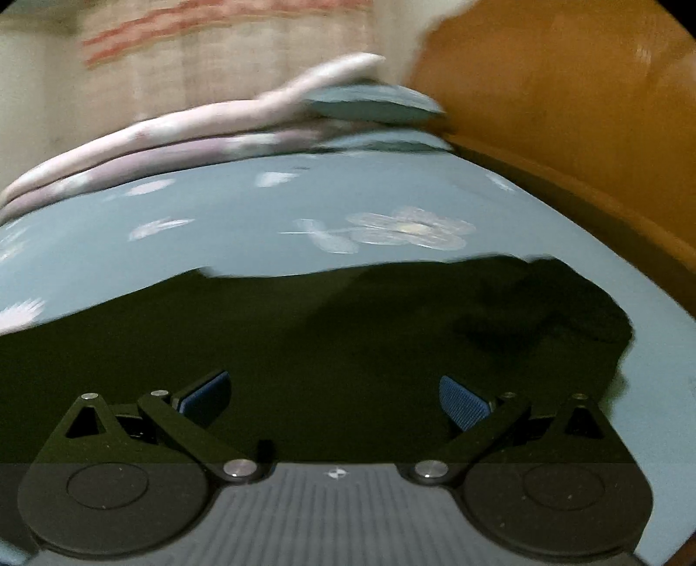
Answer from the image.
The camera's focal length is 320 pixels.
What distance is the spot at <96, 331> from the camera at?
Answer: 9.5 in.
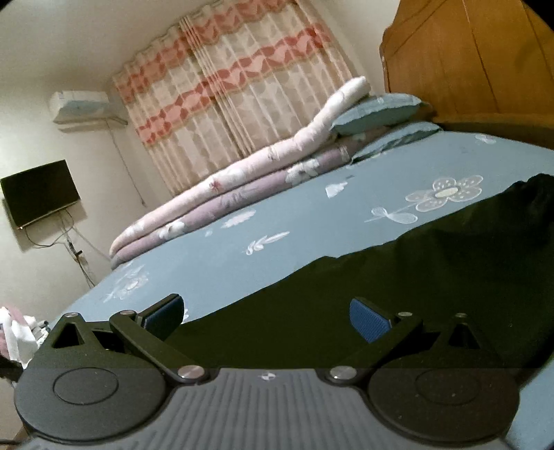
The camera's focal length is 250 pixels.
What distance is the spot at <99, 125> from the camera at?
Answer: 92.6 in.
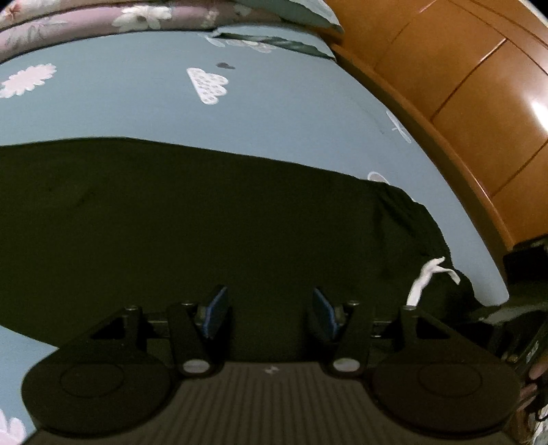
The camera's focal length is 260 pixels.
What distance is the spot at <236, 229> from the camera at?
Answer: 9.4 in.
